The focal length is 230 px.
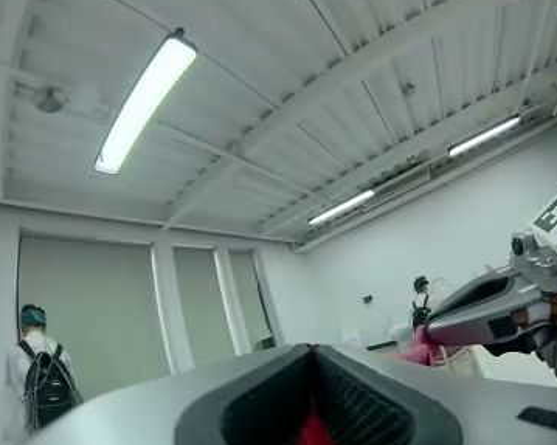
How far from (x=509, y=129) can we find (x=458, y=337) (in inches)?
179.79

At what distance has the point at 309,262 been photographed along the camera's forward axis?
16.029ft

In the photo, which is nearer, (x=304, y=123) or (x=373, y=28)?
(x=373, y=28)

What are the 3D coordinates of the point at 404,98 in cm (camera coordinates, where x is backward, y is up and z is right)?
(-197.4, 126.4, 121.8)

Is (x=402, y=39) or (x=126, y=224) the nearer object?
(x=402, y=39)

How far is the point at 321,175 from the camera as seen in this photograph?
308.9cm

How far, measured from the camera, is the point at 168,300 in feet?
8.38

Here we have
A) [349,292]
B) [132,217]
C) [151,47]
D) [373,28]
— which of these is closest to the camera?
[151,47]

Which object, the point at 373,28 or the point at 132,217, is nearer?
the point at 373,28

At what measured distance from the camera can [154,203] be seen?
264.2 centimetres

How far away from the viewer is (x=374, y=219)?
4.18m

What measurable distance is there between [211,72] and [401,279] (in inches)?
159.14

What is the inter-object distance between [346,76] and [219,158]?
135.2 centimetres

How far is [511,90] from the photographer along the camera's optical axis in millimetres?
1830

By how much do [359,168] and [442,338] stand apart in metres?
3.15

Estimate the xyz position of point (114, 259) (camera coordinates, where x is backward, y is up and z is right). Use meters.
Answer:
(-2.362, -0.396, -1.842)

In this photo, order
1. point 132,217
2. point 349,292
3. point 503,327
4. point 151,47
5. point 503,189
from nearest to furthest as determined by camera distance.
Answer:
point 503,327 → point 151,47 → point 132,217 → point 503,189 → point 349,292

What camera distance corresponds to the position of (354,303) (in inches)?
164.76

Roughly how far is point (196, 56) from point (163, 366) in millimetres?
2803

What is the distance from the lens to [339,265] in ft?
14.75

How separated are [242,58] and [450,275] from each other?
4115 mm

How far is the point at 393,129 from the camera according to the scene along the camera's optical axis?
2.42m

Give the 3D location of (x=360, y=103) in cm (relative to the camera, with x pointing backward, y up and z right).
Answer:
(-196.2, 113.0, 74.1)
